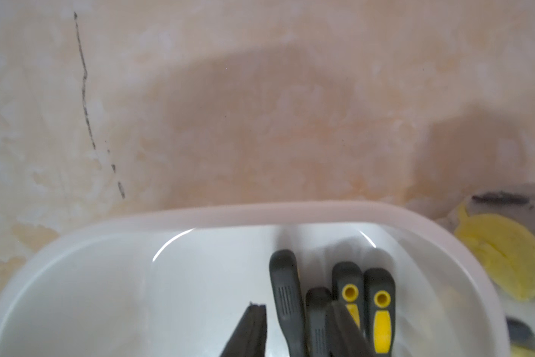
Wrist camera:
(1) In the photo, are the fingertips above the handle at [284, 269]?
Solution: no
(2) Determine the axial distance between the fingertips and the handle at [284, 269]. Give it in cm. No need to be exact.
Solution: approximately 3 centimetres
